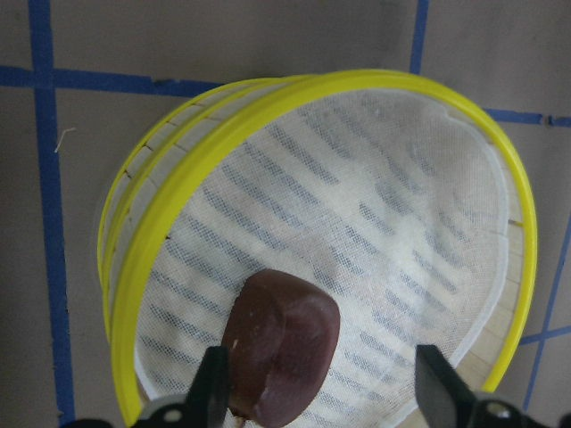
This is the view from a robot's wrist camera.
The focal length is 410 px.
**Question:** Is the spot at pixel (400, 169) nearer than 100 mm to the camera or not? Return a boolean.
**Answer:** False

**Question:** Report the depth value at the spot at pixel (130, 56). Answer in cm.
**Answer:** 23.1 cm from the camera.

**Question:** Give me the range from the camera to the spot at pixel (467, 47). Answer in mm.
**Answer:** Approximately 324 mm.

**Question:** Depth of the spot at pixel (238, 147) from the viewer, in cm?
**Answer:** Estimated at 18.2 cm.

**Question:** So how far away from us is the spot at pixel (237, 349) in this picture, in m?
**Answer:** I'd estimate 0.177 m.

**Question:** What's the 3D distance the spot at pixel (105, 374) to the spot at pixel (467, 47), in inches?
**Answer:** Somewhere around 14.0 in.

